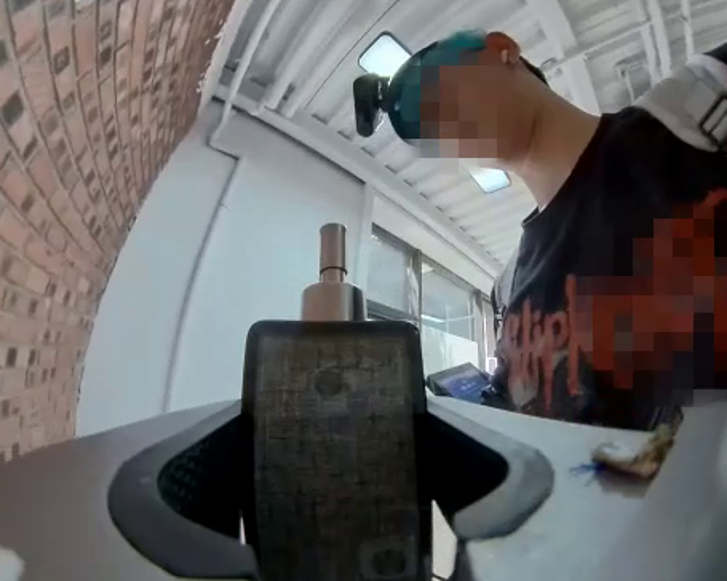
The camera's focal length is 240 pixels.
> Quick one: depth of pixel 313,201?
1.56 m
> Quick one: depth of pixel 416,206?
2.14 m
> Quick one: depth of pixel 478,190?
2.09 m
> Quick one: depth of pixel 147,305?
0.86 m
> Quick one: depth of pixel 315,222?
1.53 m
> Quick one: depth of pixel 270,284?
1.26 m
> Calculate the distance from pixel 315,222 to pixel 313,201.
0.16 m
